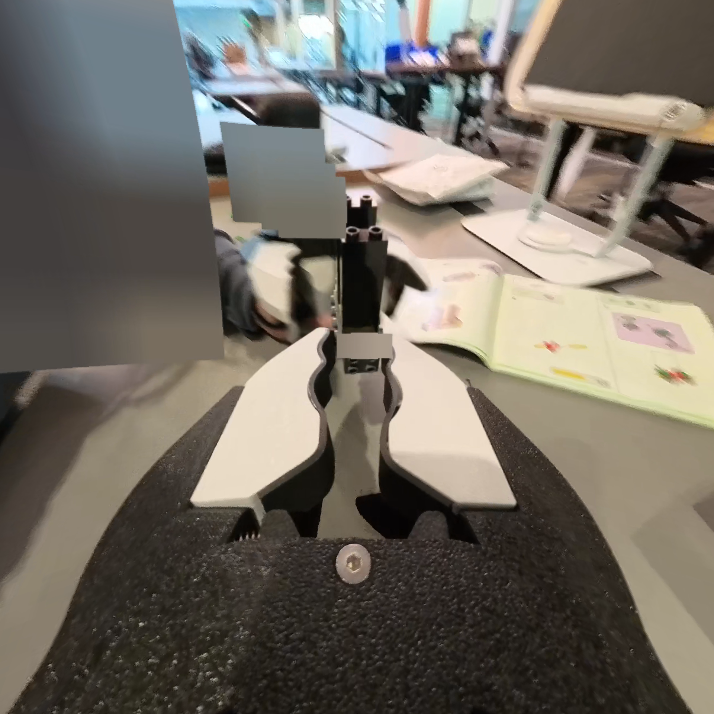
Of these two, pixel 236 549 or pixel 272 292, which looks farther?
pixel 272 292

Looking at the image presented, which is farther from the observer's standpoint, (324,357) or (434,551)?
(324,357)

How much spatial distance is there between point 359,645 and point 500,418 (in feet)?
0.203

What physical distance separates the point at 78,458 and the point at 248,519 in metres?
0.238

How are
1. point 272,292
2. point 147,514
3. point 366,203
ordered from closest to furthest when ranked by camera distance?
1. point 147,514
2. point 366,203
3. point 272,292

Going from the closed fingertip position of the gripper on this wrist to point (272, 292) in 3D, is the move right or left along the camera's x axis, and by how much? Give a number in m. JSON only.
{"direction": "left", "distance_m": 0.042}

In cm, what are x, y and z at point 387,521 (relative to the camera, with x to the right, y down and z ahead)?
(1.9, 10.1, 18.3)

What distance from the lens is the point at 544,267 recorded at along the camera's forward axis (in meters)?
0.394

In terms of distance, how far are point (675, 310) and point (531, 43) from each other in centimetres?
39.1

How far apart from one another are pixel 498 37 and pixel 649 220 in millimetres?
4235

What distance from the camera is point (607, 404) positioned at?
0.243 metres

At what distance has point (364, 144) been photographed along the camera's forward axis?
0.838 meters

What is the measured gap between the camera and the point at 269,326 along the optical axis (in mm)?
274

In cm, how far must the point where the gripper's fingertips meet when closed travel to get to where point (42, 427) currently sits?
26.9

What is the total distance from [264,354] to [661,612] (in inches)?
12.15

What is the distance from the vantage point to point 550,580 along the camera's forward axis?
51 millimetres

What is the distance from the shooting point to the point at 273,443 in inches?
2.96

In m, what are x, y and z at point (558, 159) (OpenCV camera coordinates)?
(1.339, -1.311, 1.987)

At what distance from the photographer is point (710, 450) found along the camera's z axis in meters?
0.213

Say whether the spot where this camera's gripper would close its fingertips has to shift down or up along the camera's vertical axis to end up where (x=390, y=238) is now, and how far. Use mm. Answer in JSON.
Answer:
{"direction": "up", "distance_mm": 70}

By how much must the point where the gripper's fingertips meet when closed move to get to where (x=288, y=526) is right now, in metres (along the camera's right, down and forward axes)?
(-0.013, 0.042, -0.086)

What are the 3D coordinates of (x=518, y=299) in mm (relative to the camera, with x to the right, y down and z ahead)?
(186, -67, 345)

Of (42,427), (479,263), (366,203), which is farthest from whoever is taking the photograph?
(479,263)

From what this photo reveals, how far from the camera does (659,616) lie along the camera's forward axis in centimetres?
15.1

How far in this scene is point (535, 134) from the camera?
13.569ft

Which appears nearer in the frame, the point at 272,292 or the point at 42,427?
the point at 272,292
